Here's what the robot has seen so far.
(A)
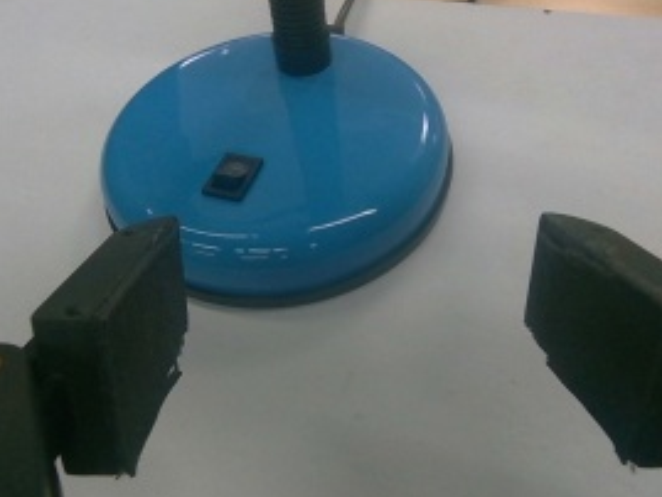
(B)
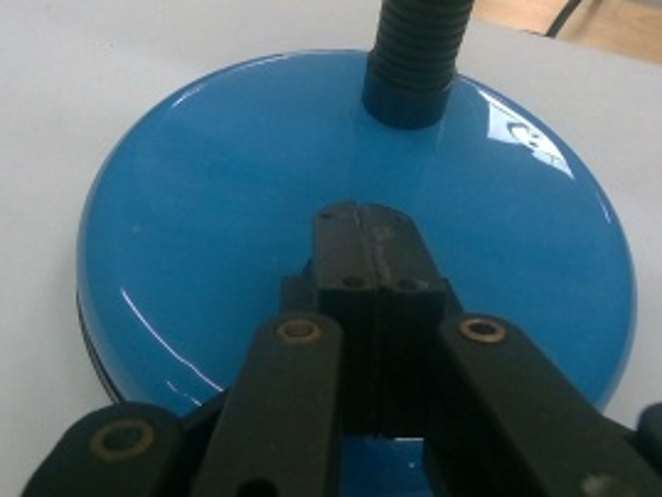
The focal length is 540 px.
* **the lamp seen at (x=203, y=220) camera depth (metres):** 0.123
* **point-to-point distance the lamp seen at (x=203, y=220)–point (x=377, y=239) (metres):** 0.047
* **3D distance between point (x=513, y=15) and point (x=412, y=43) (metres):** 0.185
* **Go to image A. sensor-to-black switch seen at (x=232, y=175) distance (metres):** 0.188
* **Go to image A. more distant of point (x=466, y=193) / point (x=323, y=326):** point (x=466, y=193)
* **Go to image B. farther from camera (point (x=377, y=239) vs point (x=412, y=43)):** point (x=412, y=43)
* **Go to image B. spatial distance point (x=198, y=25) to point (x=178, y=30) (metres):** 0.009
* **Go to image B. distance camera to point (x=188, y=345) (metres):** 0.106
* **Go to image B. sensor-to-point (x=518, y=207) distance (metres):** 0.138
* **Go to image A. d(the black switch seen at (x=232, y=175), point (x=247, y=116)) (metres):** 0.036
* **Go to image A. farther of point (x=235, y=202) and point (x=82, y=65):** point (x=82, y=65)
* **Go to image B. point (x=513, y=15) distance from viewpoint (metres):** 0.287
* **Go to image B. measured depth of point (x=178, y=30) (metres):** 0.212
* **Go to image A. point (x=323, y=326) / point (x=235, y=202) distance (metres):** 0.052
